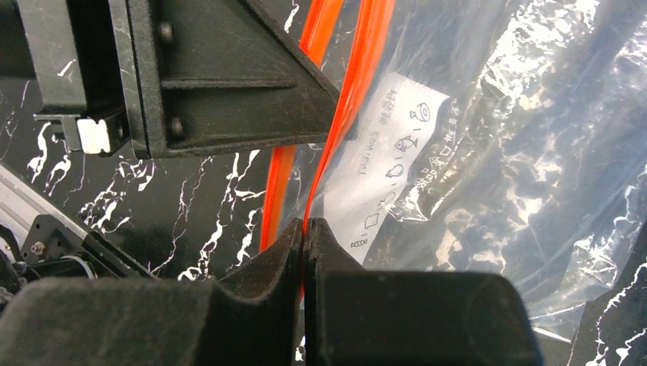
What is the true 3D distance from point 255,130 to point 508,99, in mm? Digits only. 227
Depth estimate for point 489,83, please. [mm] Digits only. 269
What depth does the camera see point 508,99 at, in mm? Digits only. 264
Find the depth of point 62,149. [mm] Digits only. 390
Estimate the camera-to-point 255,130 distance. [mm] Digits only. 128
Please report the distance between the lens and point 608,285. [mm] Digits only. 244
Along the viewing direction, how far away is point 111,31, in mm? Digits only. 106
